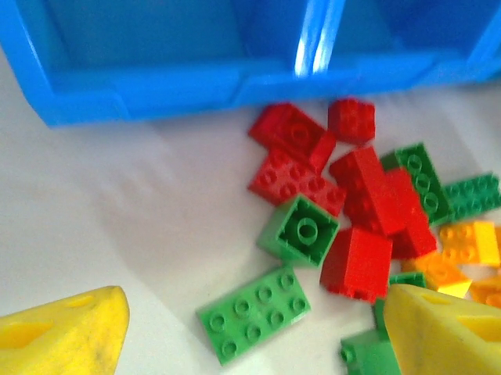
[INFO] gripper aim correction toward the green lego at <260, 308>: 0.004 m right / 0.073 m down
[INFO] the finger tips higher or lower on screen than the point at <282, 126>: Lower
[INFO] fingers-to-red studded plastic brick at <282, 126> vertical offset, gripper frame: 0.016 m up
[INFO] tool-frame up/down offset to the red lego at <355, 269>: 0.059 m down
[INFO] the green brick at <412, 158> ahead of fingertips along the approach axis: 0.160 m
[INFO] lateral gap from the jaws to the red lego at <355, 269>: 0.064 m right
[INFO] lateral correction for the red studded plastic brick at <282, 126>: Right
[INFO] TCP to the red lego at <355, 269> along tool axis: 0.084 m
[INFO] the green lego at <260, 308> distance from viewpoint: 0.183 m
